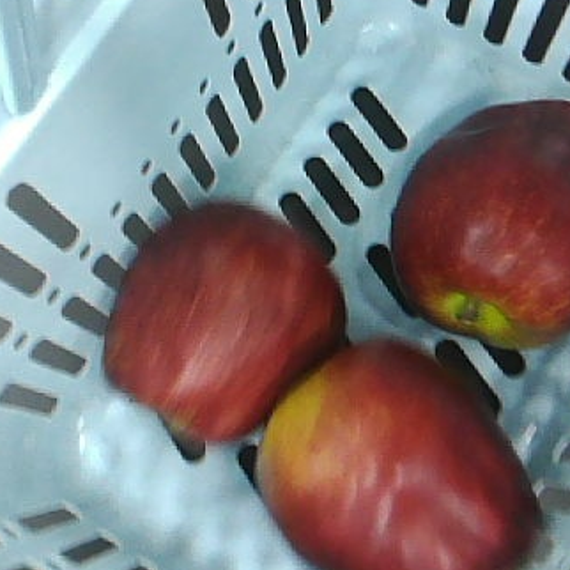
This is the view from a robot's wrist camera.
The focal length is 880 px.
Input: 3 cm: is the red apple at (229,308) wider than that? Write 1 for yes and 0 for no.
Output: 1
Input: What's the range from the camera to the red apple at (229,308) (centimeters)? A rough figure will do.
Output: 27 cm
